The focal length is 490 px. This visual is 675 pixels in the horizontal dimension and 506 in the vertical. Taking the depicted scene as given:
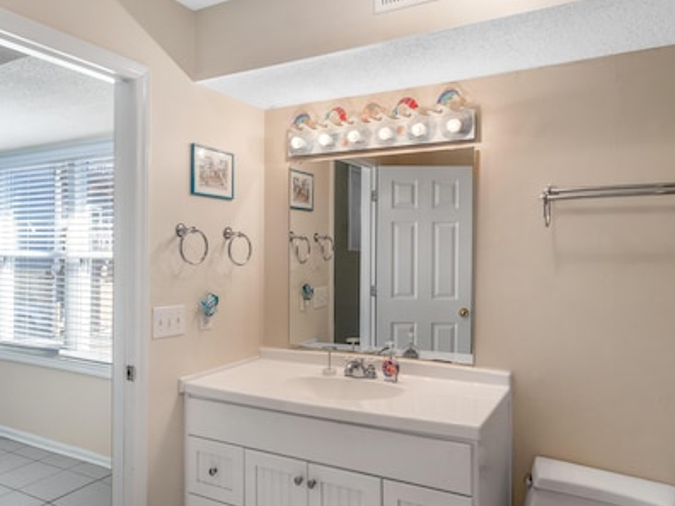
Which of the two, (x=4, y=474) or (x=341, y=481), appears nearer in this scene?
(x=341, y=481)

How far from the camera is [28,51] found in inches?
65.3

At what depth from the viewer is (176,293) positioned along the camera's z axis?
2109mm

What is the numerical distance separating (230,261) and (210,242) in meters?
0.16

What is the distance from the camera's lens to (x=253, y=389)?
203cm

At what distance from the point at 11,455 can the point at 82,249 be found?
1.58m

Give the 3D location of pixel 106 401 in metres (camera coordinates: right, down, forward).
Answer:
(-1.59, 1.02, 3.40)

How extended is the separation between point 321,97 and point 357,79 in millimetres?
312

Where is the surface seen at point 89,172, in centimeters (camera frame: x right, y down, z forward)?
(-175, -56, 350)

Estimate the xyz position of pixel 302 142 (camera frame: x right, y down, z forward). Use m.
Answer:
(-0.18, -0.56, 2.49)

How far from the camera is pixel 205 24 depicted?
2213mm

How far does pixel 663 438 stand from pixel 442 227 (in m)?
1.15

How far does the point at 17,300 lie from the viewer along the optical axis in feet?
12.7

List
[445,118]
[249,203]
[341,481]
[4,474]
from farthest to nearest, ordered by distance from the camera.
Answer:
[4,474] → [249,203] → [445,118] → [341,481]

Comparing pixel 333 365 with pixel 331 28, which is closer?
pixel 331 28

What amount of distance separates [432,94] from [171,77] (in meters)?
1.14

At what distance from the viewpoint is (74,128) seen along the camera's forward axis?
3.35m

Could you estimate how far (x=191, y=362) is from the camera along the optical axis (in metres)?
2.19

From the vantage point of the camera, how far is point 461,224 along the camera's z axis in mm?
2153

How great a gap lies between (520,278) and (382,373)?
2.42ft

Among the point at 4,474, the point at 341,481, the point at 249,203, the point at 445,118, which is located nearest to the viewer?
the point at 341,481

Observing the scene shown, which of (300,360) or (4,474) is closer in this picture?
(300,360)

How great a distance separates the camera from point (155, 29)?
204 centimetres
